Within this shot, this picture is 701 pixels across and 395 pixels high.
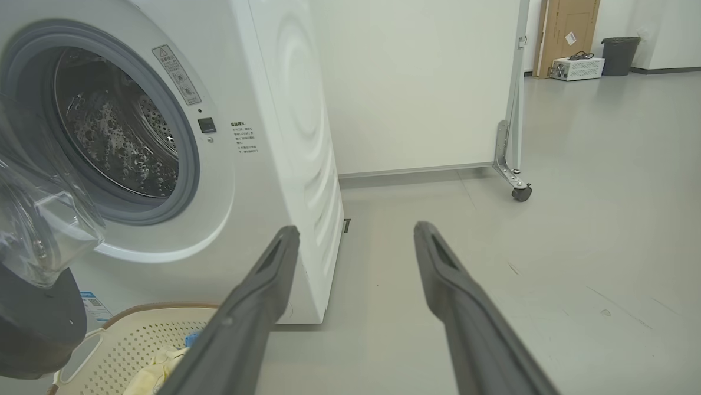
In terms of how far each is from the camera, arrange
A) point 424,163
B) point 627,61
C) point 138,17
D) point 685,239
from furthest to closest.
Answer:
1. point 627,61
2. point 424,163
3. point 685,239
4. point 138,17

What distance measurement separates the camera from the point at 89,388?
1.684ft

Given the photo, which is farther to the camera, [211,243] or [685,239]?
[685,239]

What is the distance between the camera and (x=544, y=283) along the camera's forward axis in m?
0.678

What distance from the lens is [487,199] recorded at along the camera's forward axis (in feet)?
3.328

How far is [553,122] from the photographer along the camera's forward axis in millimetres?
1581

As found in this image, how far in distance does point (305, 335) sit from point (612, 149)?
1444 millimetres

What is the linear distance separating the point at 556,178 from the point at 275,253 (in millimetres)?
1264

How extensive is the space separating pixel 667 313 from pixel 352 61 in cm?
101.1

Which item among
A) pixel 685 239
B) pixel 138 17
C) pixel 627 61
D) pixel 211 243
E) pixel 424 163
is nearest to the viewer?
pixel 138 17

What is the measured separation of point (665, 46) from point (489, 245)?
2930mm

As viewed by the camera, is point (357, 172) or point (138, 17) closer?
point (138, 17)

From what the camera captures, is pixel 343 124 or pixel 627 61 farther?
pixel 627 61

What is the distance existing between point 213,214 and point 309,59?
1.246ft

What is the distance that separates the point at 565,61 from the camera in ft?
7.616

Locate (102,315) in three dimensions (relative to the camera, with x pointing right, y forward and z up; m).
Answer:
(-0.592, 0.702, -0.282)

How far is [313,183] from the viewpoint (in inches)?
24.82

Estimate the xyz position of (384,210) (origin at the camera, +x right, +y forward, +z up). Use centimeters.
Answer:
(12.1, 104.9, -4.8)

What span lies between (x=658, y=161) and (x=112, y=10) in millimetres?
1653

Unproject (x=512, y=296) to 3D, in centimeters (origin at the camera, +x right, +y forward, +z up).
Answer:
(37.1, 66.5, -22.7)

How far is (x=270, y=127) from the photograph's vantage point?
429 millimetres

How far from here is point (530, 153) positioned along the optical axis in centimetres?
129.0

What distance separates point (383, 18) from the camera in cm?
88.5
